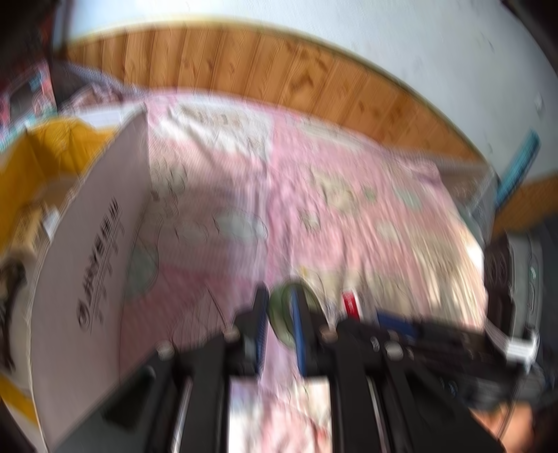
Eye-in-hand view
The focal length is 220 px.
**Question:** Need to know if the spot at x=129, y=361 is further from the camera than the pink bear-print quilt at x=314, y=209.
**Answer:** nope

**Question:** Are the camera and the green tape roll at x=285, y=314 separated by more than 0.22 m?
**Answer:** nope

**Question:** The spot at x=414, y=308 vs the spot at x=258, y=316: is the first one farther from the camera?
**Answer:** yep

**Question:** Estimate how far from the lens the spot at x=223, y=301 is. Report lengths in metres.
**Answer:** 0.201 m

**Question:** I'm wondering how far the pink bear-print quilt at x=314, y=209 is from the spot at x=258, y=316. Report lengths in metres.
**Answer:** 0.250 m

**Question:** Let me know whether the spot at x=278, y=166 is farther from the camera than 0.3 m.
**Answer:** yep

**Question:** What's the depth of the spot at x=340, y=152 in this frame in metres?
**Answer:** 0.472 m

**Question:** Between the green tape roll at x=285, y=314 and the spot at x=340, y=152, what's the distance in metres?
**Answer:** 0.451 m

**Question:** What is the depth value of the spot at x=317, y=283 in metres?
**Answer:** 0.247 m

